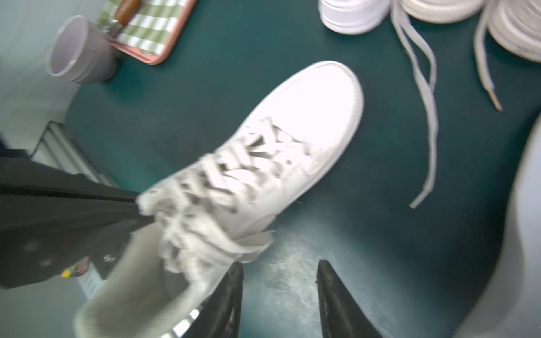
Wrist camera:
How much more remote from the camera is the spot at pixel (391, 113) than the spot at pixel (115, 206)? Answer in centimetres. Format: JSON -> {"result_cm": 5.8}
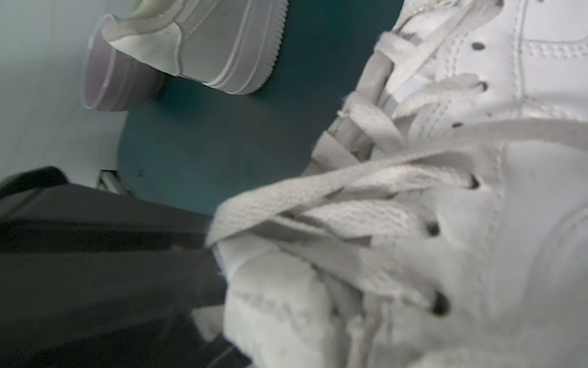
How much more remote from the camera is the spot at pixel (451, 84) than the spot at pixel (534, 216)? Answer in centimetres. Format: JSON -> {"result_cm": 2.6}
